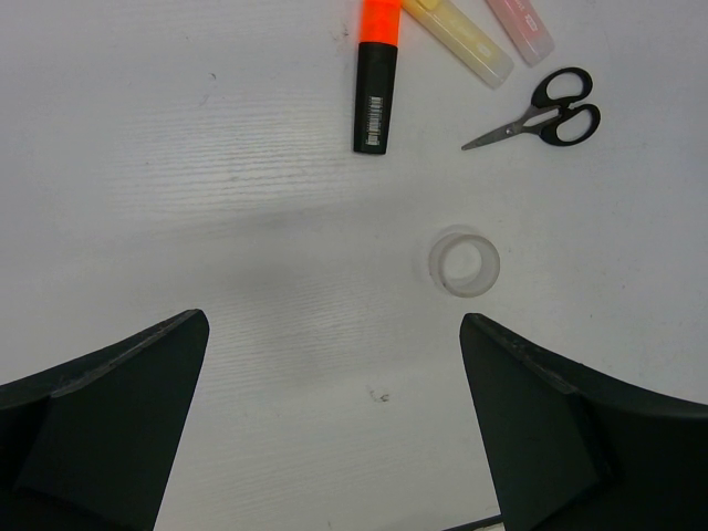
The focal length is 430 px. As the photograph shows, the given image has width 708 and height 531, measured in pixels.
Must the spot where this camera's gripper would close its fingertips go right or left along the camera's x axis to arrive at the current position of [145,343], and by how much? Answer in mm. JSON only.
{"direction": "left", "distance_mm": 47}

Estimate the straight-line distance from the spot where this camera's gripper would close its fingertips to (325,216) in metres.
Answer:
0.178

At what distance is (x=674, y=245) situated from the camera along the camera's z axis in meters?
0.382

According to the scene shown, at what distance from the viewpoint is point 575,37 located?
1.092 ft

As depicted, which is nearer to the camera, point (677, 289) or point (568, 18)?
point (568, 18)

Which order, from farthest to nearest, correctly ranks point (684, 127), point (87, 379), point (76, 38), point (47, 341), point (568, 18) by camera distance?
1. point (684, 127)
2. point (568, 18)
3. point (47, 341)
4. point (76, 38)
5. point (87, 379)

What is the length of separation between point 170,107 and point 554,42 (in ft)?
0.949

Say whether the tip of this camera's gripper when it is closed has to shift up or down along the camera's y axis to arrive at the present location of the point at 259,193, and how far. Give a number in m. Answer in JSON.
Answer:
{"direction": "up", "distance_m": 0.073}

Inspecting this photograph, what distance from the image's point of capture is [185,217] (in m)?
0.299

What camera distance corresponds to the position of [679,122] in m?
0.363

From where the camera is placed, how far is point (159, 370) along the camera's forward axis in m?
0.114

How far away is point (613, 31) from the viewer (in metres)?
0.338

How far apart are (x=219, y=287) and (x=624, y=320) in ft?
1.146

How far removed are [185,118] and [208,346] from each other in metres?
0.160

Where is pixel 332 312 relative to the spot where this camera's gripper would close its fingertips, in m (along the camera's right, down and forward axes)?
(-0.008, 0.014, 0.181)

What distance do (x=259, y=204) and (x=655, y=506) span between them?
0.281 metres

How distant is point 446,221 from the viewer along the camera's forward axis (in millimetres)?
336

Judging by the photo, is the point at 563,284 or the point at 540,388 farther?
the point at 563,284

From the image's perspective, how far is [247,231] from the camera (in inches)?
12.14

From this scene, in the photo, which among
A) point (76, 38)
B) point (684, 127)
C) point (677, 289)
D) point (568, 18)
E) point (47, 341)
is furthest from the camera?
point (677, 289)

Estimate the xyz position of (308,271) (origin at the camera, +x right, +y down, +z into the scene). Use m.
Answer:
(-0.031, 0.000, 0.321)

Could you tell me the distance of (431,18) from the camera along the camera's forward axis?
11.76 inches

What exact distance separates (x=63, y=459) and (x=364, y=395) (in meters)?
0.285

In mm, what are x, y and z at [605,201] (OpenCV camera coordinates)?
(216, -59, 361)

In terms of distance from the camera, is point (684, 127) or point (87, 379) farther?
point (684, 127)

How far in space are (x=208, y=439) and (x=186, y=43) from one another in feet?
0.924

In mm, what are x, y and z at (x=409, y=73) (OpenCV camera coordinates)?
(44, -144, 313)
